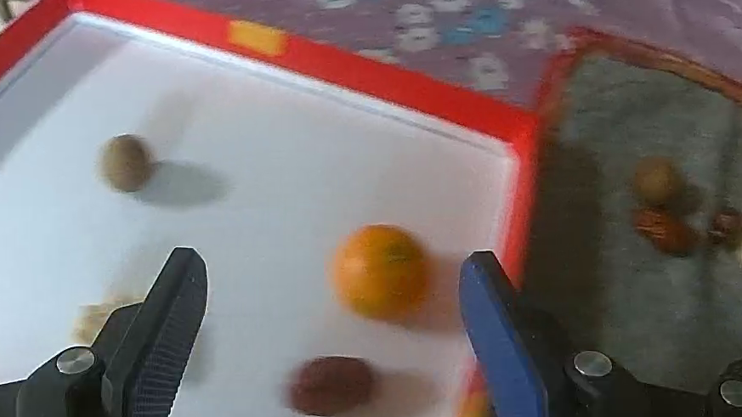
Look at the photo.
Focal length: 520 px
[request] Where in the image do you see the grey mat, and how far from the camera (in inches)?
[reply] (619, 109), 9.8 inches
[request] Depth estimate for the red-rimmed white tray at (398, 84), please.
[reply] 9.2 inches
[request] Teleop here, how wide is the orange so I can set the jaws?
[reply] 1.3 inches
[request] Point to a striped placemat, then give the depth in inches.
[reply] No striped placemat in view
